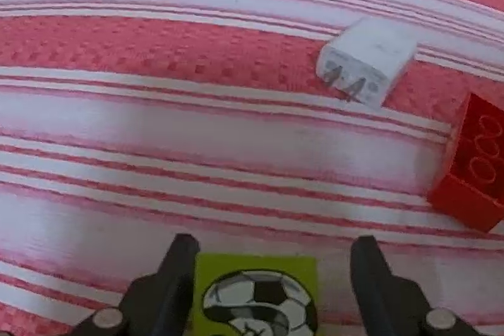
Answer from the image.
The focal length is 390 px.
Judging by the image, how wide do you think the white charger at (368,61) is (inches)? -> 1.4 inches
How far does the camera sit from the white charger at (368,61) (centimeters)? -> 17.1 centimeters
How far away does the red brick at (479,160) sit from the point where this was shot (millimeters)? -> 142 millimeters
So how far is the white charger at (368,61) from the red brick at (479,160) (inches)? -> 2.6 inches
